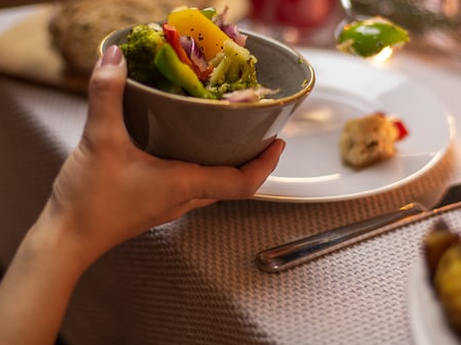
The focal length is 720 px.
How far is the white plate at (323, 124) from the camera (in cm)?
84.9
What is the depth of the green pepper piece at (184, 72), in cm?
60.5
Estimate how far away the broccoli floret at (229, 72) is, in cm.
64.4
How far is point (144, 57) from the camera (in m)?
0.623
